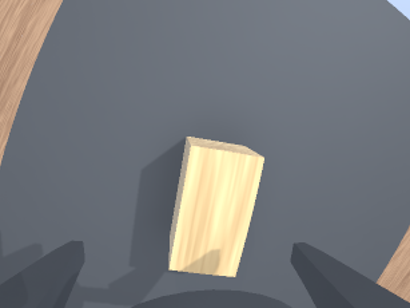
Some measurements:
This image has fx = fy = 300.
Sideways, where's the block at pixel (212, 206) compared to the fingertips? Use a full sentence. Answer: The lateral shift required before the jaws line up with the block at pixel (212, 206) is 18 millimeters to the right.
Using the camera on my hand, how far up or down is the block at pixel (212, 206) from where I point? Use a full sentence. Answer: In the wrist view, the vertical jog that puts the tool tip in line with the block at pixel (212, 206) is 6 millimeters up.
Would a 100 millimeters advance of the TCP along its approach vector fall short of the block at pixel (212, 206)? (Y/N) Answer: N.
